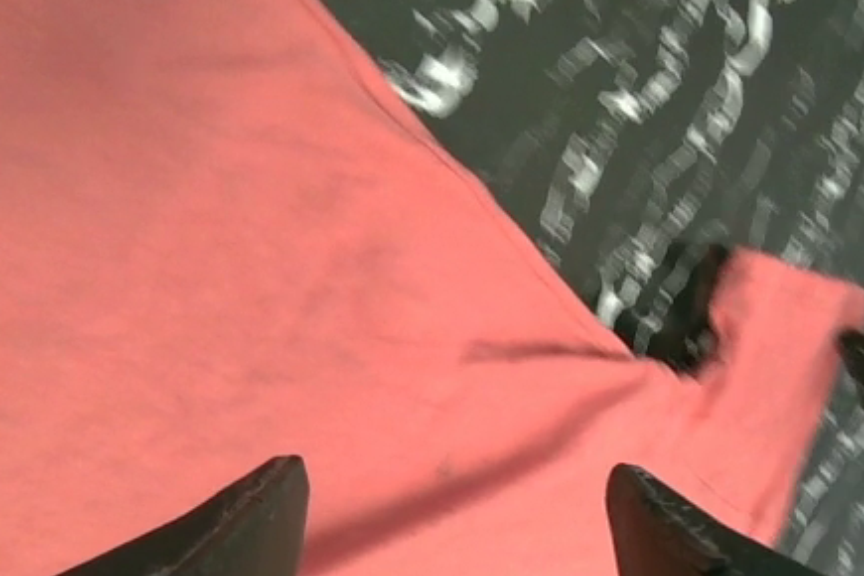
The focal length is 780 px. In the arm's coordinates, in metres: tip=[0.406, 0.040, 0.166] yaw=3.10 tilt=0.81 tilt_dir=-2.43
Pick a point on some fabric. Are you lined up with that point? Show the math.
Fabric: at (151, 245)
Spot straight below the gripper: (184, 309)
Offset right in the image ~ -0.009 m
Offset up in the image ~ 0.024 m
Image right, in the arm's axes = (cos(yaw), sin(yaw)) = (cos(3.10), sin(3.10)) = (-0.999, 0.042)
Image up, in the arm's axes = (-sin(yaw), cos(yaw)) = (-0.042, -0.999)
Move = offset right * image right + offset up * image up = -0.009 * (-0.999, 0.042) + 0.024 * (-0.042, -0.999) = (0.008, -0.024) m
New position = tip + move = (0.406, 0.040) + (0.008, -0.024) = (0.414, 0.016) m
Length of the move = sqrt(0.008**2 + (-0.024)**2) = 0.025 m
Lined up (within 0.02 m)? 0.025 >= 0.02, so no
